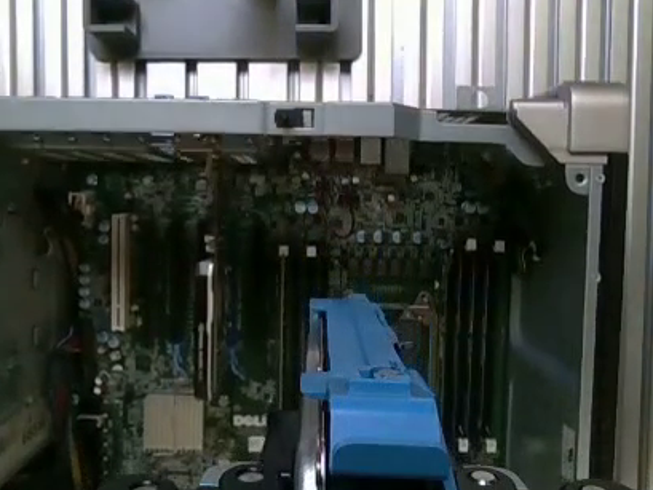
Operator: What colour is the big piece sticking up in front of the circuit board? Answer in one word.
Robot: Blue
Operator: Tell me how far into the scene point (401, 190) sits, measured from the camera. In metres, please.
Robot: 0.472
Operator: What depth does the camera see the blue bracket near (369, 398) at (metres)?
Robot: 0.117
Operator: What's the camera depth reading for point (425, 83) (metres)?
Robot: 0.482
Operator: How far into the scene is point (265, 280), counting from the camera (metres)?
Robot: 0.472
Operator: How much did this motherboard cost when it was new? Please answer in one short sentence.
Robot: I can't tell the motherboard's price from a photo.
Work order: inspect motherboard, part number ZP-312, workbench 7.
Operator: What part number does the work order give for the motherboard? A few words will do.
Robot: Part number ZP-312
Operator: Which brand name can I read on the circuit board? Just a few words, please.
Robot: It says Dell
